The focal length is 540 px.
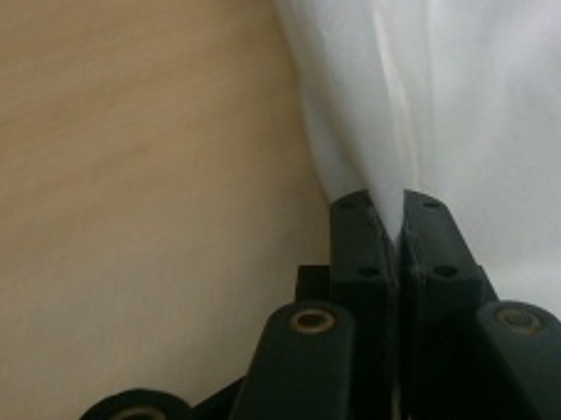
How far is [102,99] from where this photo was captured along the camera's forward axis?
0.464ft

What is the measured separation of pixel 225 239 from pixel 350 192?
0.03 meters

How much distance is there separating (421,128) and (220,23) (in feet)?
0.22

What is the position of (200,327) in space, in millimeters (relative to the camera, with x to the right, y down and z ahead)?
(-16, 25, 113)

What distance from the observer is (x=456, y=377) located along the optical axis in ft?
0.25

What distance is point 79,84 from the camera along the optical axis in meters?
0.14

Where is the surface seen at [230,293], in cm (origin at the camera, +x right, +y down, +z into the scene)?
(-1.0, 1.8, 11.6)

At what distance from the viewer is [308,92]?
125 mm

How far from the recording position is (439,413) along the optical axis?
78 mm

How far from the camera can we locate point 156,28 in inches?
5.92

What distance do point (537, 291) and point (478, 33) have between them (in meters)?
0.07

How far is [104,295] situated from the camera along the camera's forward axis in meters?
0.12

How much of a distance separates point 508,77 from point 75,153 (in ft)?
0.36

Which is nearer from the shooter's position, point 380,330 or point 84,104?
point 380,330

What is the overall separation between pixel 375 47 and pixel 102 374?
0.09m

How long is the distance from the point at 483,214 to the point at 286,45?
0.07 m

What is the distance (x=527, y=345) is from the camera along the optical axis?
6.5 cm

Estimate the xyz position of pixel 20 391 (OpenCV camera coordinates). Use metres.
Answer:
(-0.051, 0.036, 0.111)

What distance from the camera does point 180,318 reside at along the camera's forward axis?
11.4 cm

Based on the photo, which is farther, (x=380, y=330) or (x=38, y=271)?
(x=38, y=271)

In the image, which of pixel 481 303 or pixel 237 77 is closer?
pixel 481 303
